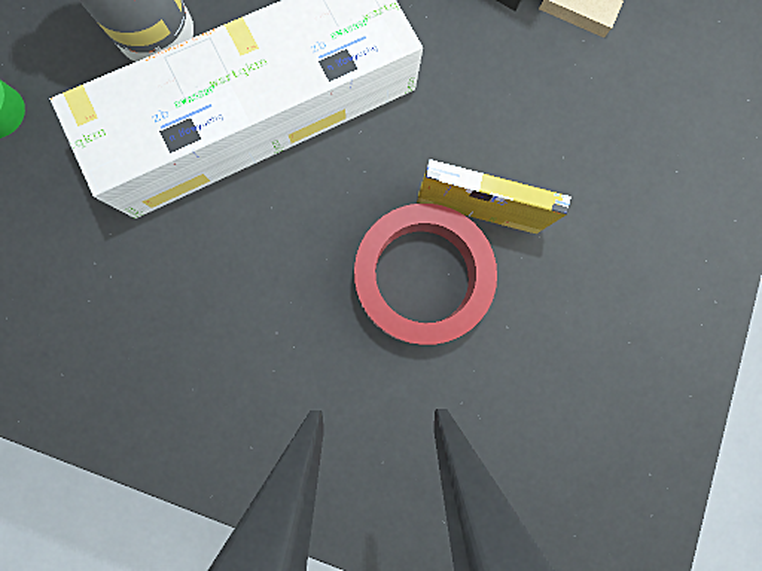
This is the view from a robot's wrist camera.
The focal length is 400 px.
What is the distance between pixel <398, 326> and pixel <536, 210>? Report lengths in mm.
About 129 millimetres.
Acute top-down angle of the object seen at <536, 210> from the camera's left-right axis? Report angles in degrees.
About 15°.
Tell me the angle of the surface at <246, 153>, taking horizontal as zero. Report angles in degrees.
About 90°.
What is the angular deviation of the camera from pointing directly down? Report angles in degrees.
About 8°.
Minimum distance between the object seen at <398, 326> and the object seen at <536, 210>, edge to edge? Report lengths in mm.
About 6 millimetres.
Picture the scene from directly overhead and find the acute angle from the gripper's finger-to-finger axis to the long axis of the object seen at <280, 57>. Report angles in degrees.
About 27°.
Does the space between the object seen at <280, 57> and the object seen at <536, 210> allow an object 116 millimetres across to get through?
No.
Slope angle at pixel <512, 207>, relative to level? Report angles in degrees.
About 89°.
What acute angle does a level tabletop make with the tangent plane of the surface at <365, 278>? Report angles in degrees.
About 0°.
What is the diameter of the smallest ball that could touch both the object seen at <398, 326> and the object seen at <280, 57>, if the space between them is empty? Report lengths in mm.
About 93 millimetres.
